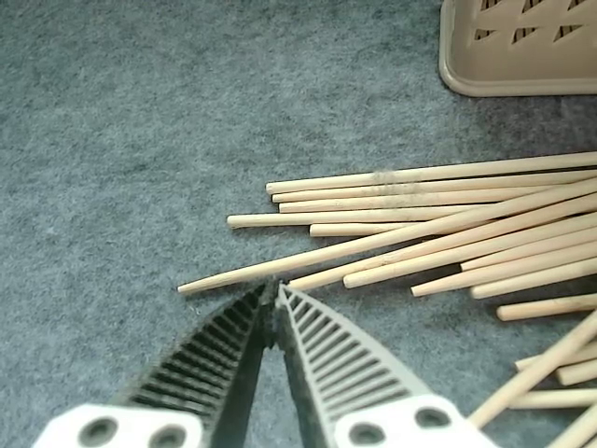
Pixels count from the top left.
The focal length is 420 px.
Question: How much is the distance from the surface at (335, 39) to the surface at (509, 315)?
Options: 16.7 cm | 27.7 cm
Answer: 16.7 cm

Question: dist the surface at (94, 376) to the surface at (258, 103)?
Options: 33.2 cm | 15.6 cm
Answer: 15.6 cm

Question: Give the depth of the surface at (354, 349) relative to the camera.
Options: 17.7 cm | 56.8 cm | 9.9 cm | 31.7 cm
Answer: 9.9 cm

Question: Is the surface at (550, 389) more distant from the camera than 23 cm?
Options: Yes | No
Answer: No

